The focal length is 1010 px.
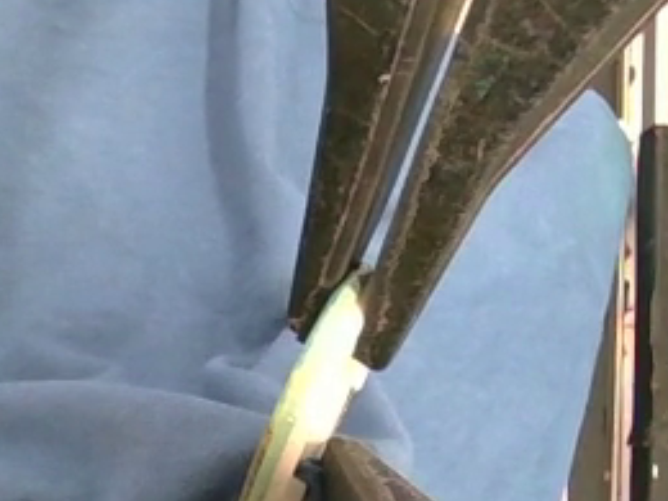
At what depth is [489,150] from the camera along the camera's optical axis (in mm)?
114

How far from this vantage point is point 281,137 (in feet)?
1.085

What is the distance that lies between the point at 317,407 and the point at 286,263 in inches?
6.82

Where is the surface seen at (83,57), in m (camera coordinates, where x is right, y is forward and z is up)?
(-0.080, 0.319, 0.061)

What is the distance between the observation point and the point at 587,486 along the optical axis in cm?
35.9

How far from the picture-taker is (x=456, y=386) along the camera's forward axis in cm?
33.7

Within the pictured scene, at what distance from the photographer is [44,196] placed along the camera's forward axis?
0.977ft

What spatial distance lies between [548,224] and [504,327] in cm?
4.4

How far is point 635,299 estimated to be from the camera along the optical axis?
1.294 ft

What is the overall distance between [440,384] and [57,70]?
0.521 feet

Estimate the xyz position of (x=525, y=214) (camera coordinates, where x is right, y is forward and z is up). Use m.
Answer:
(0.066, 0.369, 0.012)

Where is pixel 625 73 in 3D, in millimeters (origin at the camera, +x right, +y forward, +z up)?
(114, 429, 69)

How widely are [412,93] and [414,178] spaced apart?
11 millimetres

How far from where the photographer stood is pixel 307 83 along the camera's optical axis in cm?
34.4

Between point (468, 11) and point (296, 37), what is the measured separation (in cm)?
24.5

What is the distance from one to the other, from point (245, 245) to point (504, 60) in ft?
0.695

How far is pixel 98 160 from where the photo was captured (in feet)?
1.014

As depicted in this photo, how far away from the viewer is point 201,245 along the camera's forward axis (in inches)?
12.30
